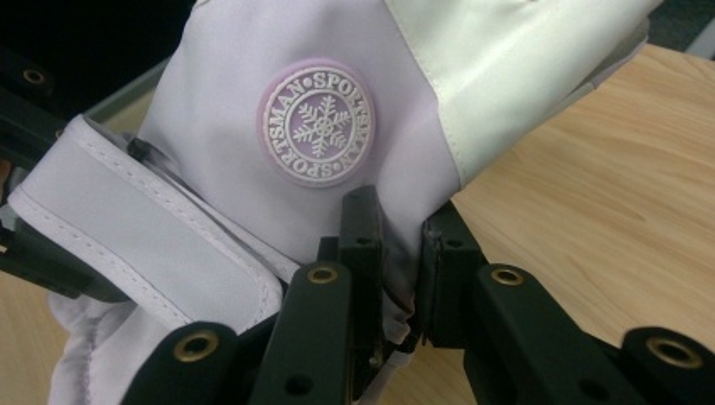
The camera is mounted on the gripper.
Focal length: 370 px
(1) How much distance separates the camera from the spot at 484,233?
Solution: ~0.266 meters
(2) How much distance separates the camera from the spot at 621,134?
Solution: ~0.295 meters
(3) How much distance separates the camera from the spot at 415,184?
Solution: ~0.085 meters
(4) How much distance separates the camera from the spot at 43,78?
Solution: ~0.129 meters
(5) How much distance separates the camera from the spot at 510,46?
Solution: ~0.080 meters
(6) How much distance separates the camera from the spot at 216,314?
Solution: ~0.082 meters
